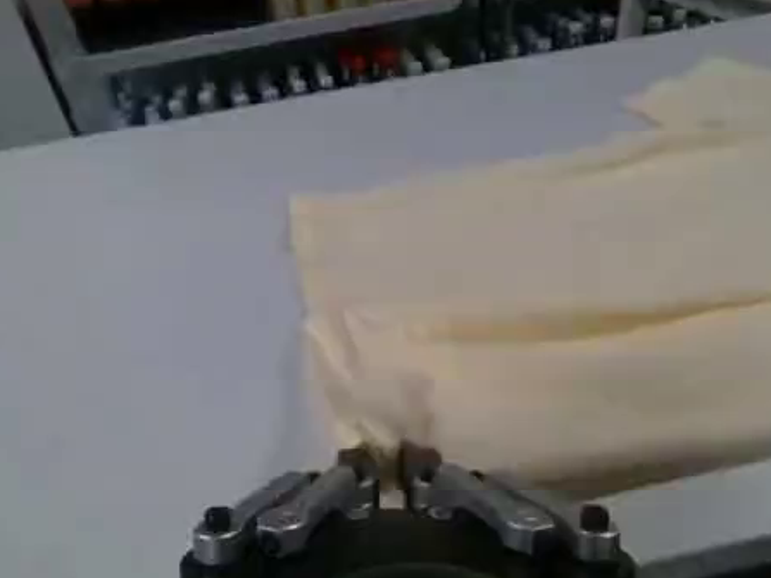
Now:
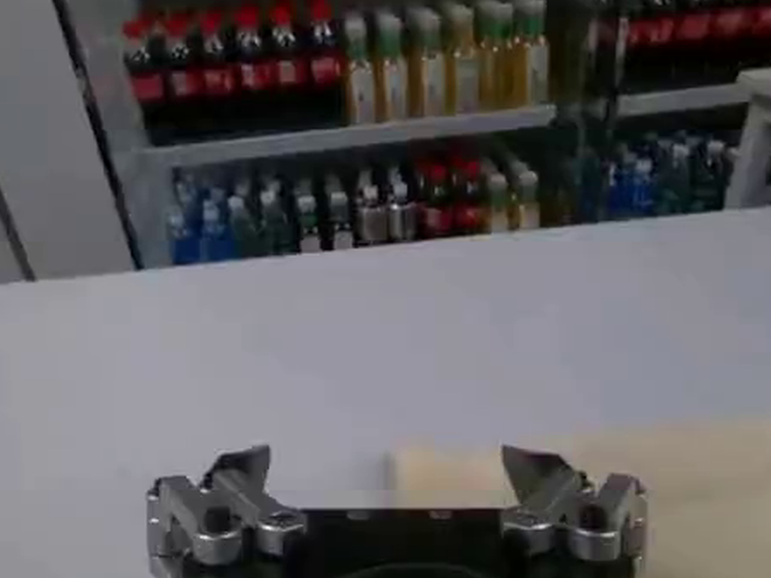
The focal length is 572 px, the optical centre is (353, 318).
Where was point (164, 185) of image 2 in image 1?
[104, 92]
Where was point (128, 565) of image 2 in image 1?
[126, 272]
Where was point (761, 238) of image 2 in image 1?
[571, 70]
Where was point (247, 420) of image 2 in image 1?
[194, 203]
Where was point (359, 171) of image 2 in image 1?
[287, 69]
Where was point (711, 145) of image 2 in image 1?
[603, 21]
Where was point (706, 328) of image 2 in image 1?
[511, 125]
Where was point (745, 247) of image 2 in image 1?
[557, 76]
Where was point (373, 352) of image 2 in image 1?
[281, 161]
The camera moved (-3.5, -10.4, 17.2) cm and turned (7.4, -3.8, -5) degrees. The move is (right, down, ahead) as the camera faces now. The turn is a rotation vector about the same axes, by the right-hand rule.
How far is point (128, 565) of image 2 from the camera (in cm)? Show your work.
Match in image 1: (126, 272)
Lens distortion: small
Corrected for the turn = (126, 272) rotated by (-7.4, 3.8, 5) degrees = (171, 329)
Shift in y = 329 - 565 = -236 px
Pixels from centre = 329 - 318 = 11 px
Depth = (focal length × move down - pixels from centre × move ahead) / shift = (572 × (-10.4) - 11 × 17.2) / (-236) = (-5948.8 - 189.2) / (-236) = -6138 / (-236) = 26.0 cm
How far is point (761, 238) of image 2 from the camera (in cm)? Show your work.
Match in image 1: (571, 70)
Lens distortion: small
Corrected for the turn = (571, 70) rotated by (-7.4, 3.8, 5) degrees = (622, 169)
Shift in x = 622 - 761 = -139 px
Pixels from centre = 622 - 353 = 269 px
Depth = (focal length × move right - pixels from centre × move ahead) / shift = (572 × (-3.5) - 269 × 17.2) / (-139) = (-2002 - 4626.8) / (-139) = -6628.8 / (-139) = 47.7 cm
